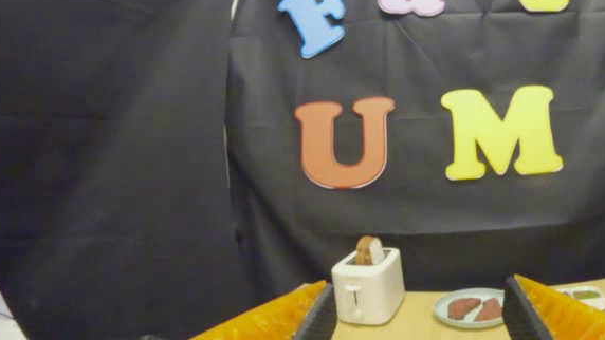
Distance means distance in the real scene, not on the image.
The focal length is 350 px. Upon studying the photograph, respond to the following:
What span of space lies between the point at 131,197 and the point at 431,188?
807mm

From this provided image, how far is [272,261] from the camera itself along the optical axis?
1065 mm

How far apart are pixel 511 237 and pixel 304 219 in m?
0.584

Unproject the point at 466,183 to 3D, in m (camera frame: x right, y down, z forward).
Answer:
(0.422, 0.044, 0.827)

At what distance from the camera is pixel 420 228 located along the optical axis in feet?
2.849

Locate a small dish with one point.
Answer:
[588, 297]

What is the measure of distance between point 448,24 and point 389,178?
0.556 meters

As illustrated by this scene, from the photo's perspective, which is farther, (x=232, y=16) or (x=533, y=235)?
(x=232, y=16)

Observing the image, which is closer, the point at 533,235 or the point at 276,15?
the point at 533,235

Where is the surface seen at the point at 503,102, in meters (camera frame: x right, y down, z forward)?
(0.531, -0.209, 0.797)

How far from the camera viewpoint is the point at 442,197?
85.1cm

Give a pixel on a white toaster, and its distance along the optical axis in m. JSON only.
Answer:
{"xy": [369, 284], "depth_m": 0.655}

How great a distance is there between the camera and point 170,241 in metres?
0.921

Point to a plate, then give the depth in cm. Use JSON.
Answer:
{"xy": [472, 307], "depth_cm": 60.6}

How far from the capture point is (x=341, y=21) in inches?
40.21

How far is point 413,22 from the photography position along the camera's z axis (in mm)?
920

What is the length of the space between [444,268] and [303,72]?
791 millimetres

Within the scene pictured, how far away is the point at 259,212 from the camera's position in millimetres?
1089

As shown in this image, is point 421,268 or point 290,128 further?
point 290,128

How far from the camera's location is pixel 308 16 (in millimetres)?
1071
